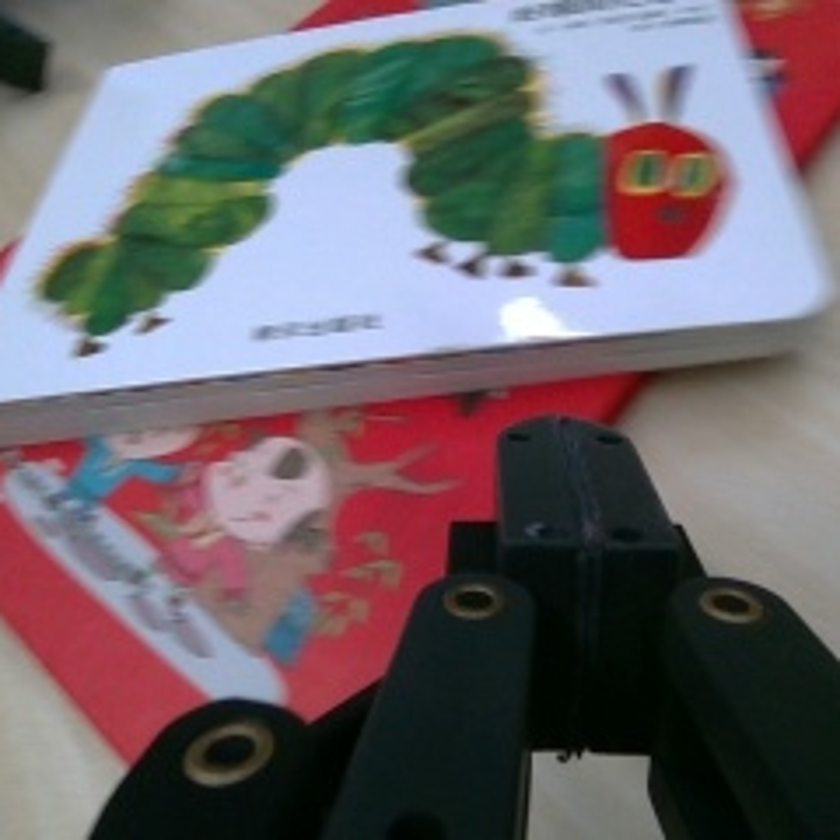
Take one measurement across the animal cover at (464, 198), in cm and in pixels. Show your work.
True size ≈ 17.8 cm
Edges: (15, 253), (786, 159)
Apparent size = √((786 − 15)² + (253 − 159)²) = 777 px
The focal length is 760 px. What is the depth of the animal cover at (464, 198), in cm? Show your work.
Depth = focal length × true size / apparent size = 760 × 17.8 / 777 = 17.4 cm
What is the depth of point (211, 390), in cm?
15.1
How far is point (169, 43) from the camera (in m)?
0.282
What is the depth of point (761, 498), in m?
0.140
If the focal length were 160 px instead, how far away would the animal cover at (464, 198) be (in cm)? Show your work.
Depth = focal length × true size / apparent size = 160 × 17.8 / 777 = 3.7 cm
